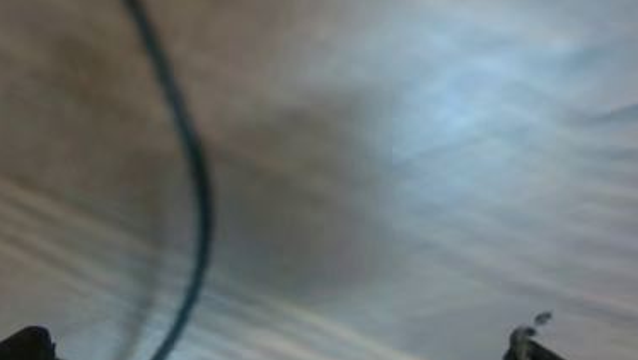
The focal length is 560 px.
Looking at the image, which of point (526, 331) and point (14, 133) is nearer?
point (14, 133)

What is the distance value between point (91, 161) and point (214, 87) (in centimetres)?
4.8

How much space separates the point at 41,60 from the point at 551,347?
0.653ft

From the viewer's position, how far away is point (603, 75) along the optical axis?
0.180 meters

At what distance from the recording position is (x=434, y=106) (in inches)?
7.10

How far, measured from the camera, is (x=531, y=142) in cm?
18.4

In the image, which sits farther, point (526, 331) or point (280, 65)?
point (526, 331)

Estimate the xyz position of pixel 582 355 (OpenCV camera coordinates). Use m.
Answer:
(0.093, 0.062, 0.202)

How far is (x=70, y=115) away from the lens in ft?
0.578

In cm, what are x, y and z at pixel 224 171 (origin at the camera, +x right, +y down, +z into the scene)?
(-3.2, -0.3, 18.3)

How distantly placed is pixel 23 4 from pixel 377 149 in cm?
12.2

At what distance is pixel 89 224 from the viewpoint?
0.607 feet

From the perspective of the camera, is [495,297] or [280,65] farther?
[495,297]

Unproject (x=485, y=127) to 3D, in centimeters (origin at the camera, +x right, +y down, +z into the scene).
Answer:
(5.3, -1.7, 18.2)

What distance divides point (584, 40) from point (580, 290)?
0.278ft

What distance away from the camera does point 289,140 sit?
18.1 centimetres

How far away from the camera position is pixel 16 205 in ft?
0.599

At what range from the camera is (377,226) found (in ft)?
0.619

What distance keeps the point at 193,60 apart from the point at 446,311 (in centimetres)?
12.1

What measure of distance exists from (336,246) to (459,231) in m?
0.042

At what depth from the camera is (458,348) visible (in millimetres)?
200
